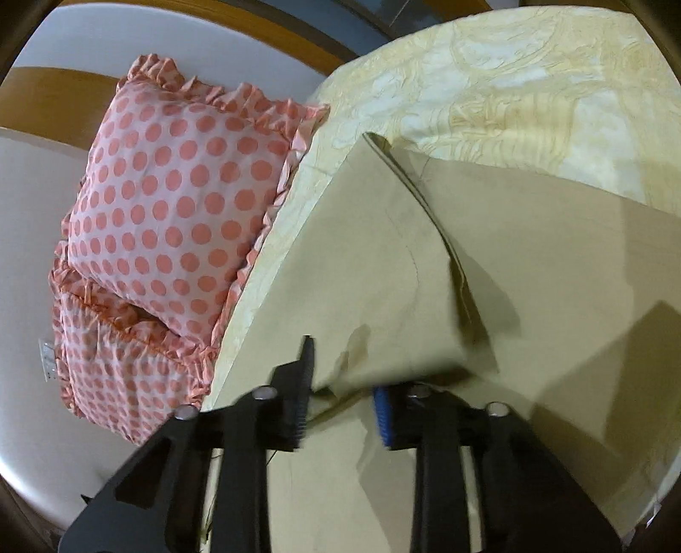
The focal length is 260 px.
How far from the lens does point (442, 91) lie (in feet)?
0.433

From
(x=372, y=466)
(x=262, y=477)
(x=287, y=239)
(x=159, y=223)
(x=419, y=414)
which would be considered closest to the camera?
(x=262, y=477)

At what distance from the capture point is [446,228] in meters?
0.110

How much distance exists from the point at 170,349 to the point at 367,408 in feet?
1.610

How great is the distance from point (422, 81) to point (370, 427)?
0.758ft

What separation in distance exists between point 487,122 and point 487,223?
56mm

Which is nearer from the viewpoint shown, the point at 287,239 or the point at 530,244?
the point at 530,244

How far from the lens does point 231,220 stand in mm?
322

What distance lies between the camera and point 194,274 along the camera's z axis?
33.6cm

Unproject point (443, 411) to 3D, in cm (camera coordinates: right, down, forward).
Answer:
(3.0, 3.8, 6.4)

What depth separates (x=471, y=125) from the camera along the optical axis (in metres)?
0.106

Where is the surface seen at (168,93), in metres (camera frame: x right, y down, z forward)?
(-0.266, -0.287, 0.266)

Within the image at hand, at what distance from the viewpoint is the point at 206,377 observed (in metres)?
0.382

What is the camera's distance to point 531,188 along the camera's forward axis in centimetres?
7.9

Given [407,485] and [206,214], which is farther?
[206,214]

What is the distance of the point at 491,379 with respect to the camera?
76mm

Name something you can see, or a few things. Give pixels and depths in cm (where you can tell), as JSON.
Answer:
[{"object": "pants", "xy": [383, 272]}, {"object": "pillows", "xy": [170, 204], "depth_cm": 29.1}]

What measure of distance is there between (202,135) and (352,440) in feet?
1.208
